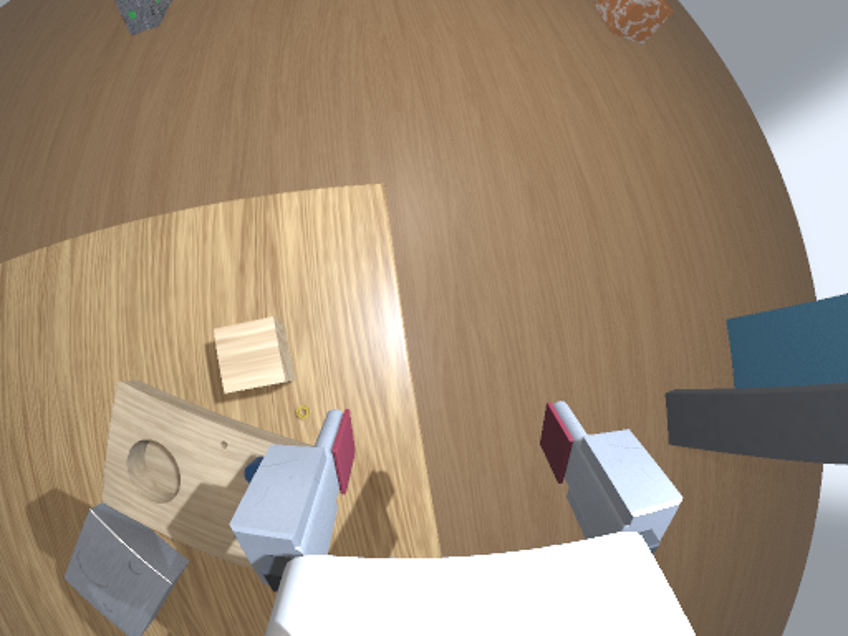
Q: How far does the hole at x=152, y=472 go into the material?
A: 3.2 cm
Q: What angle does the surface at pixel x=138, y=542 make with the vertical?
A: 1 degree
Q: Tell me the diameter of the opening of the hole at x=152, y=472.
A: 5.4 cm
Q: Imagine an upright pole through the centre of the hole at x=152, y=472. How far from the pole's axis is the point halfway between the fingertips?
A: 21.3 cm
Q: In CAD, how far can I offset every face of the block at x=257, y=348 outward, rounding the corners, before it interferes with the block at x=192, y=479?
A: 2.6 cm
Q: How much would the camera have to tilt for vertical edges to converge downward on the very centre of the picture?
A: 15 degrees
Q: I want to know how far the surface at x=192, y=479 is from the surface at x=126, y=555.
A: 11.2 cm
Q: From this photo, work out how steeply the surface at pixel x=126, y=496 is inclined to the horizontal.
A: 1 degree
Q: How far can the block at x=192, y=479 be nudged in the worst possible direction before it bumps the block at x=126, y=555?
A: 1.1 cm
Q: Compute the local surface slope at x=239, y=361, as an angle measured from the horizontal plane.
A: 0 degrees
